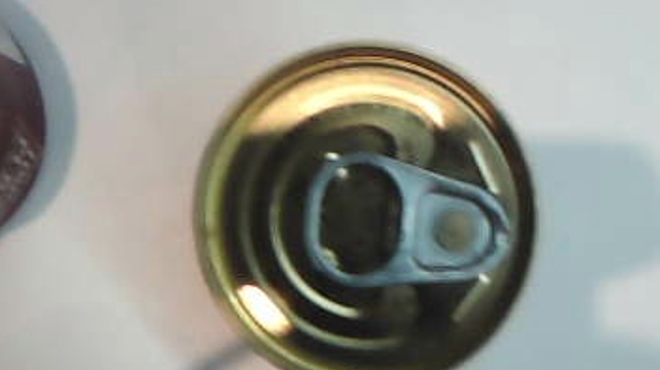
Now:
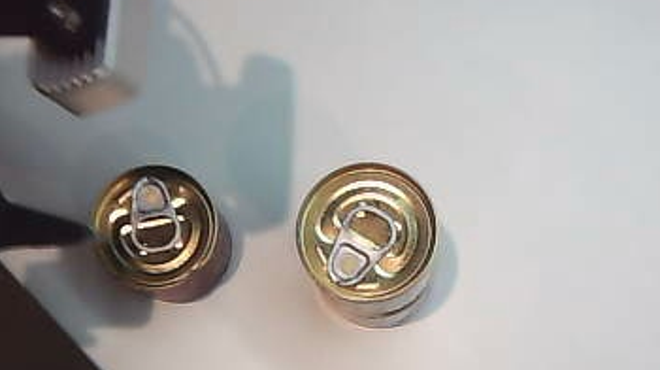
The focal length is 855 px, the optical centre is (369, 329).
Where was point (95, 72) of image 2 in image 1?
moved
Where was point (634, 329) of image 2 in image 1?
out of view
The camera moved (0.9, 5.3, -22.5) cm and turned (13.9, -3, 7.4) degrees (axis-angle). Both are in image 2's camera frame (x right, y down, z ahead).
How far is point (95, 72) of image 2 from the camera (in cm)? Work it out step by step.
In image 1: it moved, so can't triangulate
Estimated depth ~ 21.7 cm
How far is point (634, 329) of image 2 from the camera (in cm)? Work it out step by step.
In image 1: out of view, so can't triangulate
Estimated depth ~ 38.8 cm
